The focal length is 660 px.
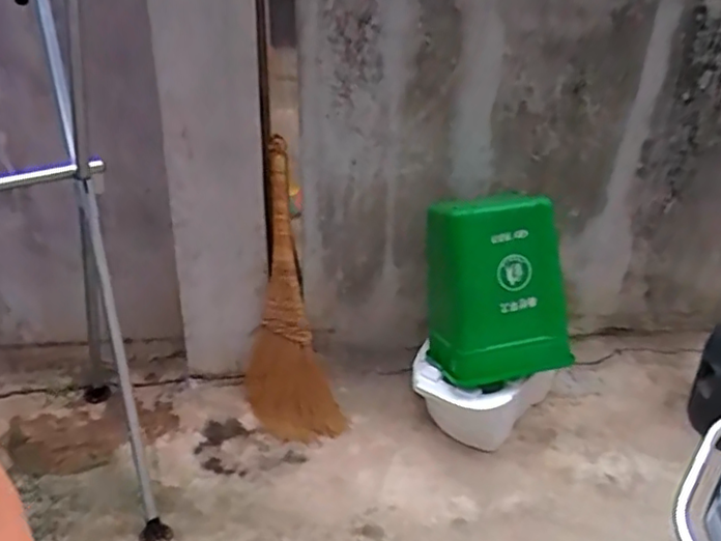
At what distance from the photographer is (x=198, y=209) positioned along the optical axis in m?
1.700

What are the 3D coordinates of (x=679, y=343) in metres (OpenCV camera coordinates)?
(1.063, 0.244, 2.199)

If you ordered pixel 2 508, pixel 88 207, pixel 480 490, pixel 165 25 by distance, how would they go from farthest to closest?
pixel 480 490 → pixel 165 25 → pixel 88 207 → pixel 2 508

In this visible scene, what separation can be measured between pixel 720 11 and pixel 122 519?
1987 millimetres

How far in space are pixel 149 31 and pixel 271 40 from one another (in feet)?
0.942

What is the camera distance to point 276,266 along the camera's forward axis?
5.940ft

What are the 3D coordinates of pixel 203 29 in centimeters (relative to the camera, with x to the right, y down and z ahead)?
(-37.0, -56.7, 155.2)

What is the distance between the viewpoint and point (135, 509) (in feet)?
5.281

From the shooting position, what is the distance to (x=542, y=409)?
200.9cm

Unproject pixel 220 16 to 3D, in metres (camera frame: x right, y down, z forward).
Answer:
(-0.331, -0.600, 1.554)

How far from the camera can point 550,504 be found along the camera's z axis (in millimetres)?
1656

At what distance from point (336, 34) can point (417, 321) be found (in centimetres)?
88.1

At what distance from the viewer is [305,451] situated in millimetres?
1806

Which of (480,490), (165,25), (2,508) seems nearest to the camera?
(2,508)

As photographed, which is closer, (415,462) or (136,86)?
(136,86)

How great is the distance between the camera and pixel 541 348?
1706 millimetres

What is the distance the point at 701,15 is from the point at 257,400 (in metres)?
1.611

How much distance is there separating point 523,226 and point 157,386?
3.826 ft

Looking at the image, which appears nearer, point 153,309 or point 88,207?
point 88,207

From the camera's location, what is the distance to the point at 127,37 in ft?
4.970

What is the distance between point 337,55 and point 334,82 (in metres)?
0.069

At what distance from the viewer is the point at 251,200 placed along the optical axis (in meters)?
1.752
